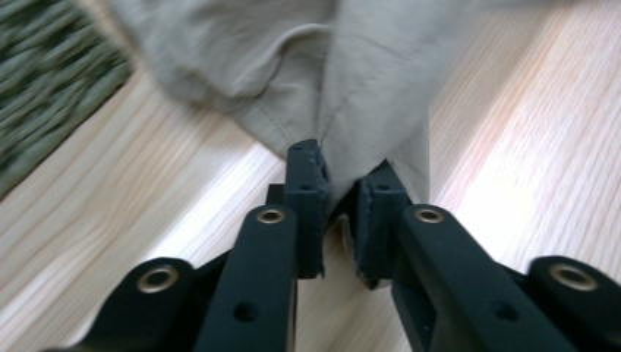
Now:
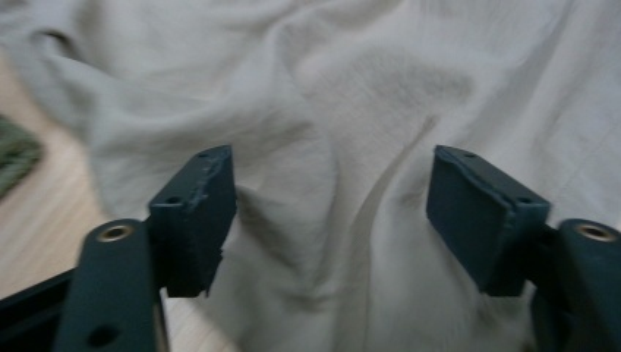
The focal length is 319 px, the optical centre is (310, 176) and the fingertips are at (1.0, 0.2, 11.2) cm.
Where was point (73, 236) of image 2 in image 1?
[162, 143]
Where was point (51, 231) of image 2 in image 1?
[143, 139]
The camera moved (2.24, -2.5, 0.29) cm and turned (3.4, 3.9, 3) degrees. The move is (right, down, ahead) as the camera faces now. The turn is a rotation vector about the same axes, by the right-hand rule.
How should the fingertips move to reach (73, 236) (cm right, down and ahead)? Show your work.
Same point in image 1: (162, 143)
Lens distortion: small
With the camera's turn undone = (162, 143) rotated by (-3.4, -3.9, -3) degrees = (134, 170)
Disparity in y = 170 - 236 = -66 px
Pixels from centre = 170 - 176 = -6 px
Depth = (focal length * move down - pixels from centre * move ahead) / disparity = (319 * (-2.5) - (-6) * 0.29) / (-66) = (-797.5 - (-1.74)) / (-66) = -795.76 / (-66) = 12.1 cm
Right of the camera = (x - centre x) * depth / focal length = (73 - 310) * 12.1 / 319 = -9.0 cm
Down from the camera = (y - centre y) * depth / focal length = (236 - 176) * 12.1 / 319 = 2.3 cm
From the fingertips = (right, down, depth) - fingertips = (-9.0, 2.3, 12.1) - (1.0, 0.2, 11.2) = (-10.0, 2.1, 0.9) cm
If I closed now, would that point be between the fingertips? no
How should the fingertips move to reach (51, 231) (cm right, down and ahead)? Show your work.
Same point in image 1: (143, 139)
Lens distortion: small
With the camera's turn undone = (143, 139) rotated by (-3.4, -3.9, -3) degrees = (114, 167)
Disparity in y = 167 - 231 = -64 px
Pixels from centre = 167 - 176 = -9 px
Depth = (focal length * move down - pixels from centre * move ahead) / disparity = (319 * (-2.5) - (-9) * 0.29) / (-64) = (-797.5 - (-2.61)) / (-64) = -794.89 / (-64) = 12.4 cm
Right of the camera = (x - centre x) * depth / focal length = (51 - 310) * 12.4 / 319 = -10.1 cm
Down from the camera = (y - centre y) * depth / focal length = (231 - 176) * 12.4 / 319 = 2.1 cm
From the fingertips = (right, down, depth) - fingertips = (-10.1, 2.1, 12.4) - (1.0, 0.2, 11.2) = (-11.1, 1.9, 1.2) cm
If I closed now, would that point be between the fingertips? no
